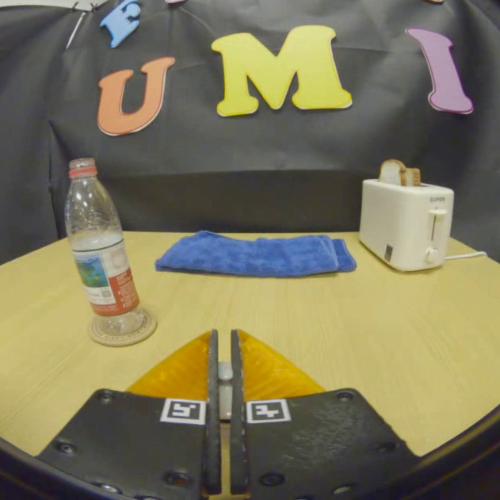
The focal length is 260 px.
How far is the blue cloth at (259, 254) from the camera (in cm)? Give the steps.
True span ≈ 37.2 cm
Edge pixels: (166, 251), (353, 258)
Span in the image = sqrt((353 - 166)^2 + (258 - 251)^2) = 187 px
Distance = focal length * true span / span in the image = 260 * 37.2 / 187 = 51.7 cm
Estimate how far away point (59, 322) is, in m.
0.30
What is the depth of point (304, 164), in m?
0.62
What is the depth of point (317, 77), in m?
0.52
